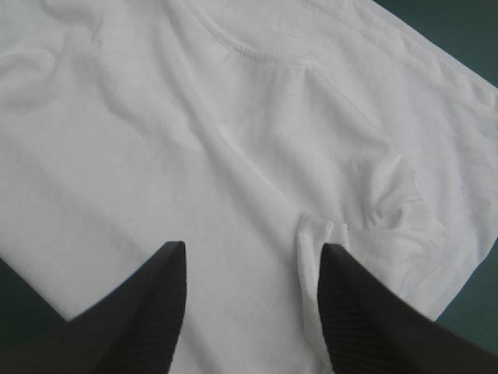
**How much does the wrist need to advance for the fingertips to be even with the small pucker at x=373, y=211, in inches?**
roughly 5.2 in

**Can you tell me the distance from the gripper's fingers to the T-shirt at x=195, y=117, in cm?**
roughly 20.3 cm

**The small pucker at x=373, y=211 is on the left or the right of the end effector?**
right

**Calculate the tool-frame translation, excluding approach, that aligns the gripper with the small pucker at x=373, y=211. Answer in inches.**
3.3 in to the right, 1.8 in down

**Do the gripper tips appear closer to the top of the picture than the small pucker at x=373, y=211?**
no

